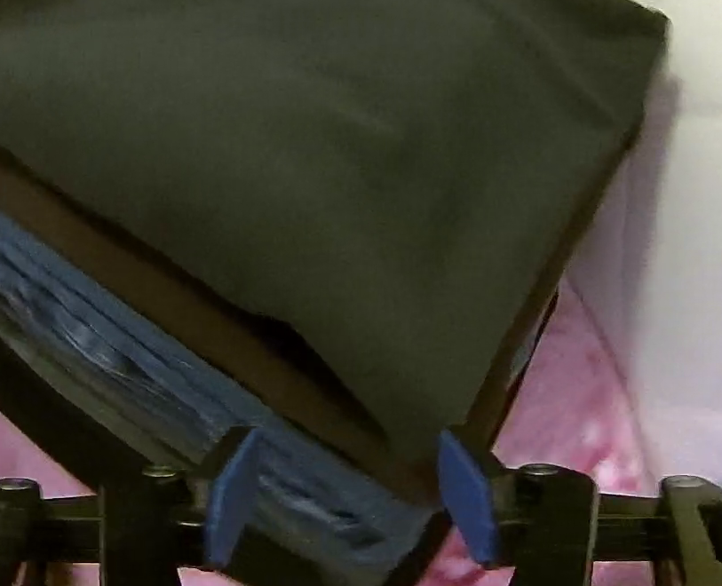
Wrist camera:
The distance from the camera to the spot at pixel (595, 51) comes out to 306 millimeters.
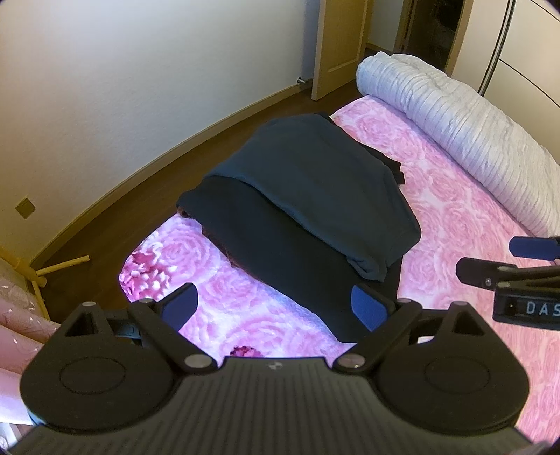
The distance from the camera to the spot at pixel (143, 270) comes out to 395 millimeters.
